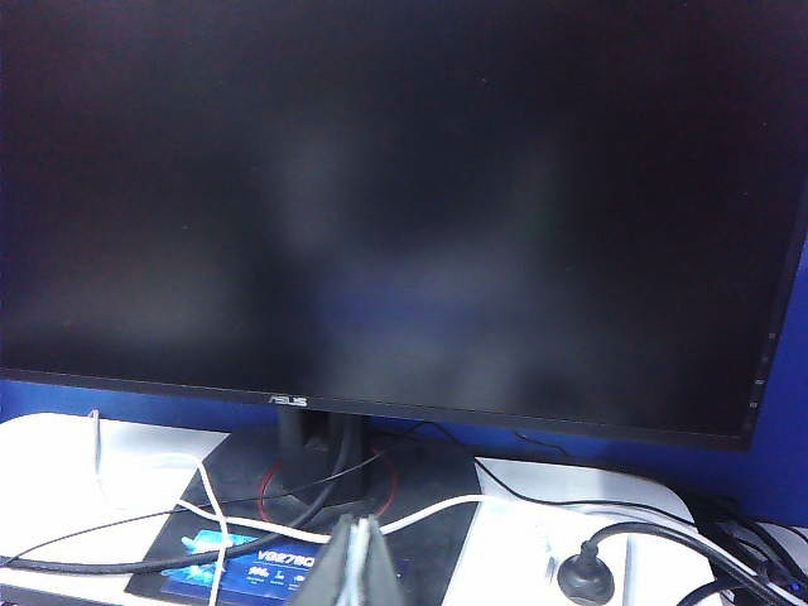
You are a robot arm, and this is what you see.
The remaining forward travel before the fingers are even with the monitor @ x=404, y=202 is 26.3 cm.
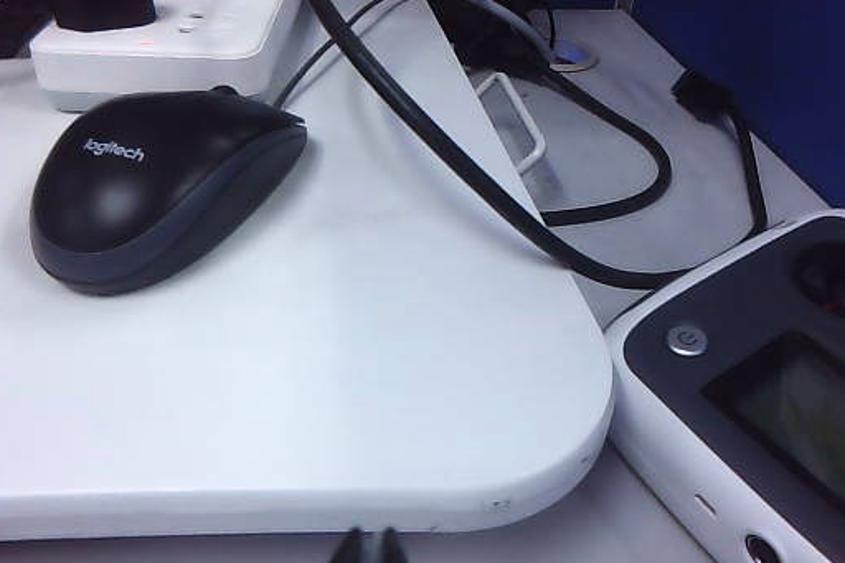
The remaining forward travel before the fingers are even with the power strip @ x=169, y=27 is 24.6 cm.
